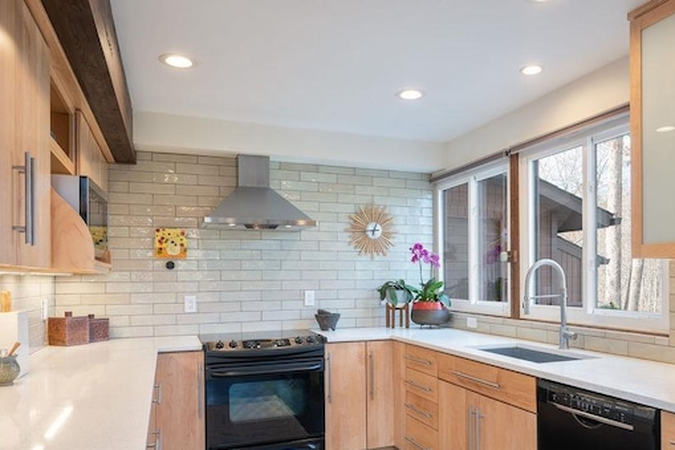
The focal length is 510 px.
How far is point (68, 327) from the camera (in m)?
3.021
